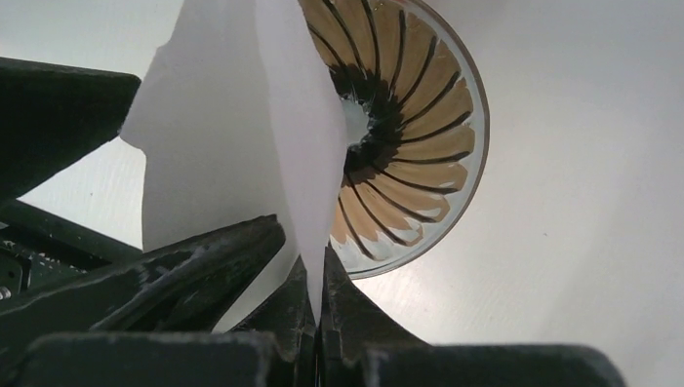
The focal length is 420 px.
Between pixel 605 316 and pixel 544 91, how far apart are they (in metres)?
0.181

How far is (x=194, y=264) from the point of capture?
81mm

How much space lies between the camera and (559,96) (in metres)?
0.295

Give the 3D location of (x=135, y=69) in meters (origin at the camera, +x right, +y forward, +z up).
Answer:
(-0.158, 0.316, 0.095)

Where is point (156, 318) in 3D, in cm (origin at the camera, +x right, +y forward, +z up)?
(-3.5, 7.6, -2.3)

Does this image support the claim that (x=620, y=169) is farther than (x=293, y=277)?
Yes

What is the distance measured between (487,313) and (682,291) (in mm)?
140

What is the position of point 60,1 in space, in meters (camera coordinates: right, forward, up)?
(-0.212, 0.309, 0.145)

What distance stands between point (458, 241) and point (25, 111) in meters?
0.285

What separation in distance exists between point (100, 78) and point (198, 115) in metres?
0.038

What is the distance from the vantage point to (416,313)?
1.125 feet

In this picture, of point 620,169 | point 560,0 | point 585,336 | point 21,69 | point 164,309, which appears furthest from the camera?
point 585,336

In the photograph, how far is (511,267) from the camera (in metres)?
0.327

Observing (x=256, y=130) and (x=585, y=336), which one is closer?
(x=256, y=130)

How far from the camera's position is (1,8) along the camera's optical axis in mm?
313

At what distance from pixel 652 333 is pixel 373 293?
0.710ft

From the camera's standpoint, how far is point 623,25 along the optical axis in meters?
0.281

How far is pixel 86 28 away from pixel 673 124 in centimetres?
42.5

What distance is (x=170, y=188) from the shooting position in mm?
102

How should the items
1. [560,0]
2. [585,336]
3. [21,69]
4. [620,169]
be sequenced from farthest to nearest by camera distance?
[585,336]
[620,169]
[560,0]
[21,69]

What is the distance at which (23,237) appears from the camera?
0.357m

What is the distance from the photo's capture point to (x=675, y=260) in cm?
31.4
